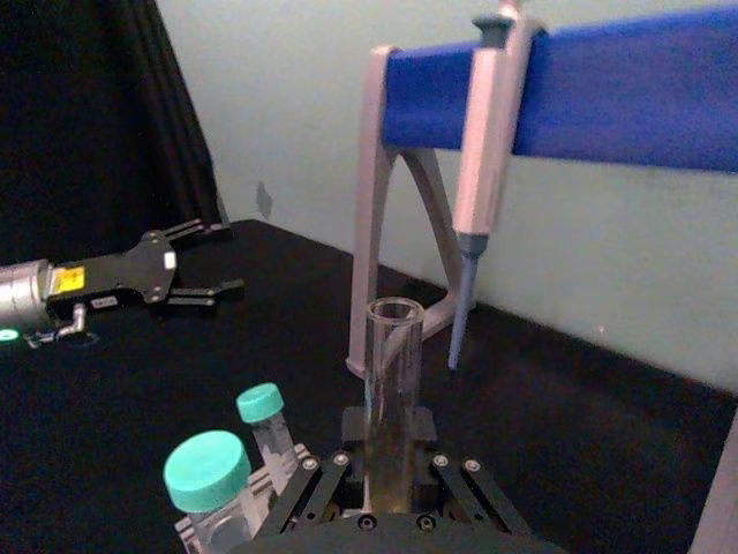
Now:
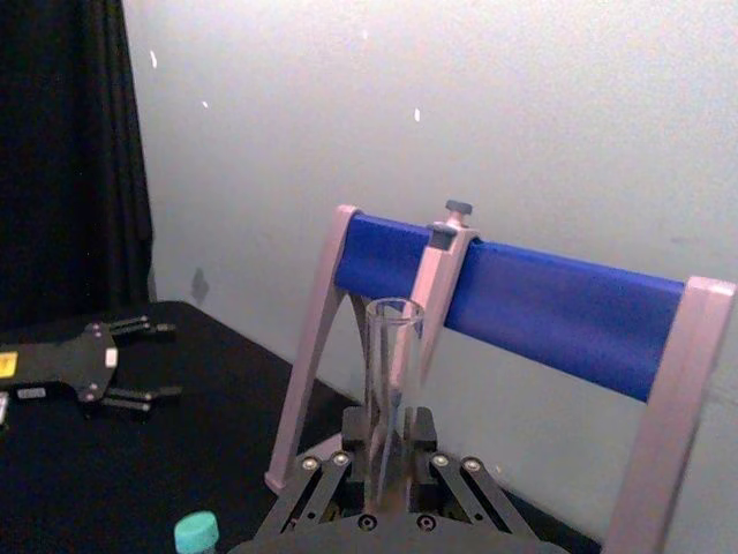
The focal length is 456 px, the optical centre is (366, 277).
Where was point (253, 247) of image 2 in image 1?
[303, 144]
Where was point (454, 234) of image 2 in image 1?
[511, 25]
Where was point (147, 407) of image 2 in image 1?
[211, 302]
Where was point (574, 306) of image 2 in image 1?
[688, 74]
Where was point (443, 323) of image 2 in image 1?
[510, 150]
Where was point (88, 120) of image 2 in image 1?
[122, 51]
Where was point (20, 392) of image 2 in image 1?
[93, 303]
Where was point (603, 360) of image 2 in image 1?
[737, 136]
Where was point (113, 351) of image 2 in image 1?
[171, 254]
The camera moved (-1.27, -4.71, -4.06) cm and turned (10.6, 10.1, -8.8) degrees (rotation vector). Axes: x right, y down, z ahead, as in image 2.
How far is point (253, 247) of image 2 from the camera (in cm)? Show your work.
Same point in image 1: (303, 144)
Lens distortion: small
Without the rotation = (303, 144) rotated by (-10.6, -10.1, 8.8) degrees = (237, 214)
Parallax in y = 214 - 247 = -33 px
Pixels from centre = 214 - 277 = -63 px
Depth = (focal length × move down - pixels from centre × move ahead) / parallax = (456 × (-4.71) - (-63) × (-4.06)) / (-33) = (-2147.76 - 255.78) / (-33) = -2403.54 / (-33) = 72.8 cm
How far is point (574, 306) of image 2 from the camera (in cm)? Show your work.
Same point in image 1: (688, 74)
Lens distortion: small
Without the rotation = (688, 74) rotated by (-10.6, -10.1, 8.8) degrees = (584, 220)
Parallax in y = 220 - 306 = -86 px
Pixels from centre = 220 - 277 = -57 px
Depth = (focal length × move down - pixels from centre × move ahead) / parallax = (456 × (-4.71) - (-57) × (-4.06)) / (-86) = (-2147.76 - 231.42) / (-86) = -2379.18 / (-86) = 27.7 cm
